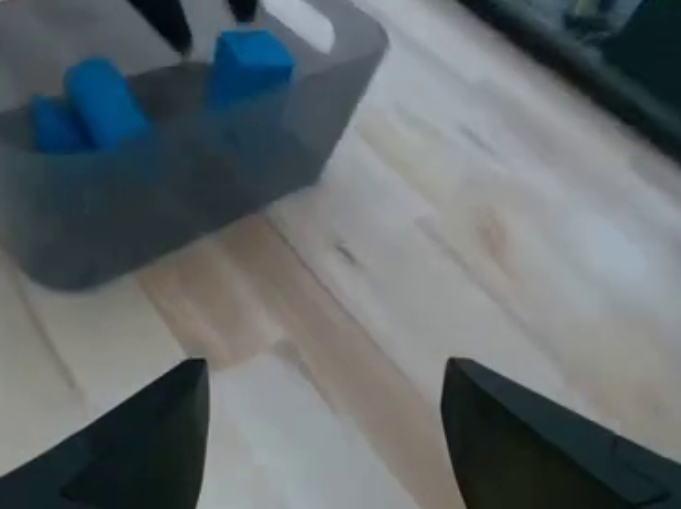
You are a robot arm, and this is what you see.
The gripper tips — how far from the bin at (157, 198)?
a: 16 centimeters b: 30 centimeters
a
